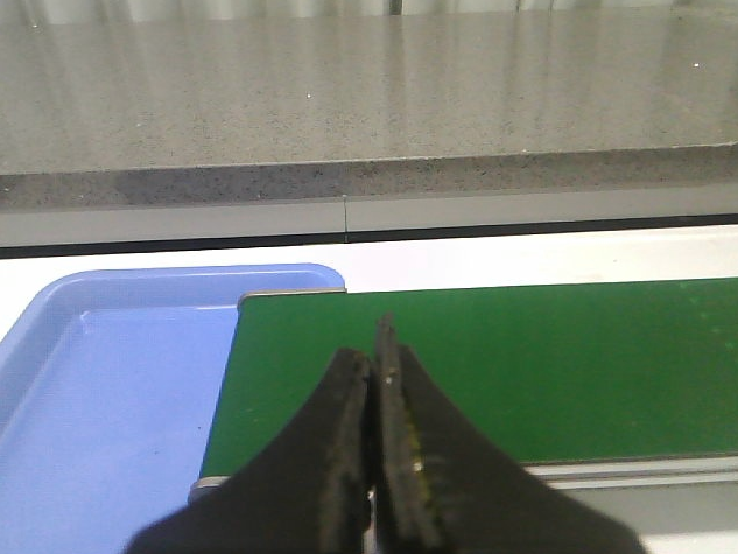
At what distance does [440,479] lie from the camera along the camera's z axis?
71 millimetres

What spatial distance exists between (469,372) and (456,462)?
0.285m

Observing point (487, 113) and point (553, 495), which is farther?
point (487, 113)

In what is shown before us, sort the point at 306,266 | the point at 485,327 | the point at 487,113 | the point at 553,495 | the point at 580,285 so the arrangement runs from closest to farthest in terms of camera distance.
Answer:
1. the point at 553,495
2. the point at 485,327
3. the point at 580,285
4. the point at 306,266
5. the point at 487,113

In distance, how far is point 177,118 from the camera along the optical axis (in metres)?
0.649

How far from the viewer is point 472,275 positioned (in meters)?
0.549

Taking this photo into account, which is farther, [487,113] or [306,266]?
[487,113]

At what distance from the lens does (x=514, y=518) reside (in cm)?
6.4

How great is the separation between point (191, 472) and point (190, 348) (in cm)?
12.1

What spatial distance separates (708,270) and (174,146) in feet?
1.762

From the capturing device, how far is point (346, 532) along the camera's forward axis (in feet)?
0.231

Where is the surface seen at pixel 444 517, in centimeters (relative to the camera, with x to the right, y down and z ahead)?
(0.8, 2.6, 6.4)

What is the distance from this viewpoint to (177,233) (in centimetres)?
59.6

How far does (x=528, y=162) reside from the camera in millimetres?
553

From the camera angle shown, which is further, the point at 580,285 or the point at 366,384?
the point at 580,285

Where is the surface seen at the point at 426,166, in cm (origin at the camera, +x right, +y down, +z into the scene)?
(5.6, -10.8, 55.2)

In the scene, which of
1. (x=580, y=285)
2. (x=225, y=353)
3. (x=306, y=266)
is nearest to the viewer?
(x=580, y=285)

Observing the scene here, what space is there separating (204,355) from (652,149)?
0.457m

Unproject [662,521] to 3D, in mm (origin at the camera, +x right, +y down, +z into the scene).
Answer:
(169, 140, 337)

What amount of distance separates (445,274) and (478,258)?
44 millimetres

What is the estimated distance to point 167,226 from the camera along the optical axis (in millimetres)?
589

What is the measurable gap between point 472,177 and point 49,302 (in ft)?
1.301

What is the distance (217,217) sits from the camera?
0.585 m
